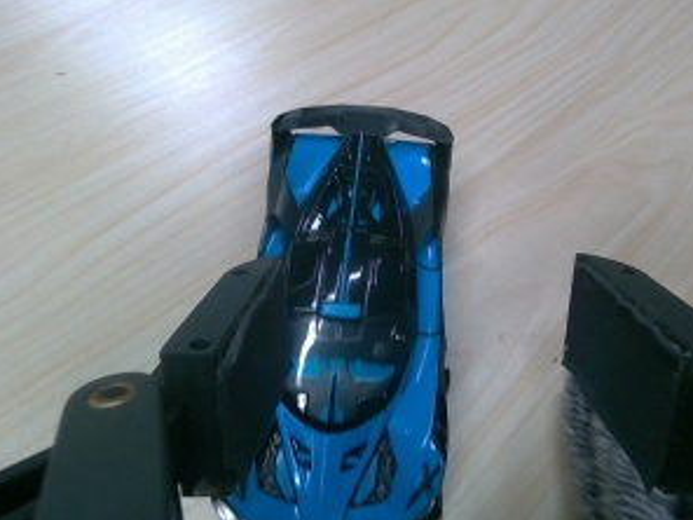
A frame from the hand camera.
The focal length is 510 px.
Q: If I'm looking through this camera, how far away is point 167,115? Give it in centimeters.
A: 24.2 centimeters
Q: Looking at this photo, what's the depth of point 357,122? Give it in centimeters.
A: 19.5 centimeters
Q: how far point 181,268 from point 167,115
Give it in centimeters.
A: 8.5 centimeters
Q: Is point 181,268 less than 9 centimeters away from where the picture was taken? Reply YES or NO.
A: NO
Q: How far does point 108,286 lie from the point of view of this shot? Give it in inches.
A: 7.6 inches
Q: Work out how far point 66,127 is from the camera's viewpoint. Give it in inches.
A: 9.3 inches
